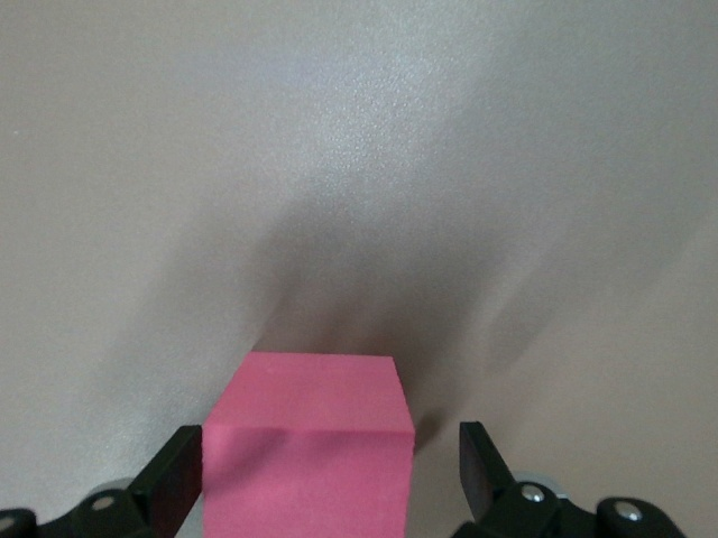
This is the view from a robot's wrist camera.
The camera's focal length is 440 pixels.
From the fingertips, the distance to the pink block near [307, 436] comes to 5 cm.
